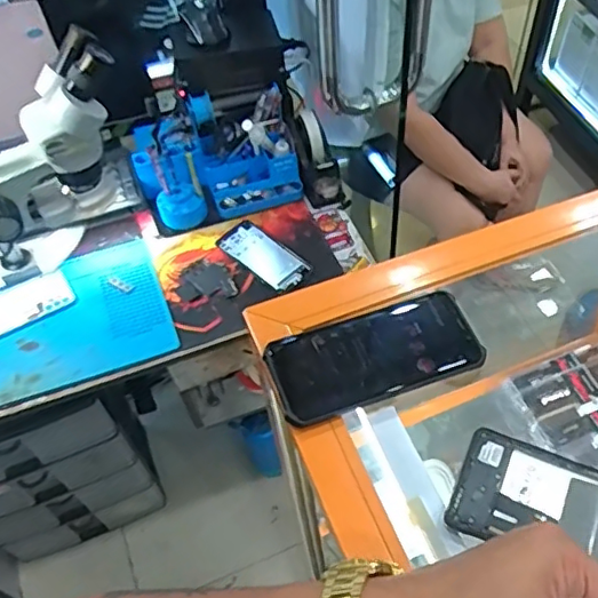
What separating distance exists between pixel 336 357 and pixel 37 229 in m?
0.738

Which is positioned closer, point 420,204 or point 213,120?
point 213,120

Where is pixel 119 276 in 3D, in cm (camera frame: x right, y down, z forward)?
(-27.6, -3.2, 104.3)

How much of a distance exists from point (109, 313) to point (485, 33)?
1.004 metres

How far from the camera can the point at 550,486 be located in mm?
386

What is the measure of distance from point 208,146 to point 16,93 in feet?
0.915

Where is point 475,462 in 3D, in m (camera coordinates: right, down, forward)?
(0.115, 0.107, 0.401)

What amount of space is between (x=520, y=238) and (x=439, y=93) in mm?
989

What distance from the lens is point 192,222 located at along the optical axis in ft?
3.534

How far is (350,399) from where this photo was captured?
43.7 centimetres

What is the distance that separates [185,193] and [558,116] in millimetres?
1610

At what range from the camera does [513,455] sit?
15.81 inches

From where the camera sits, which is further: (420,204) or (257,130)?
(420,204)

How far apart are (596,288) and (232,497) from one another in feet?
3.545

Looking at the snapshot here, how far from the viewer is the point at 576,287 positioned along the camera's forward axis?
750 mm

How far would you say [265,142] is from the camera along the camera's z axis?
1098 millimetres

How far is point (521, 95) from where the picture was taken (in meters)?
2.245

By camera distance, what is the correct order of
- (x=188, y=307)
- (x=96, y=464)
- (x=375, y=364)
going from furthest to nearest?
(x=96, y=464) → (x=188, y=307) → (x=375, y=364)

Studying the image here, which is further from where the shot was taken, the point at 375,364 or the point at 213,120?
the point at 213,120

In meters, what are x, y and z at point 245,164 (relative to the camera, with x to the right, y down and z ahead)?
(-0.086, -0.224, 1.117)

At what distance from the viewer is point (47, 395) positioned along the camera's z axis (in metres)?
0.926

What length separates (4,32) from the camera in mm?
922

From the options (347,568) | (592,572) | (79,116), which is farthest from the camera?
(79,116)
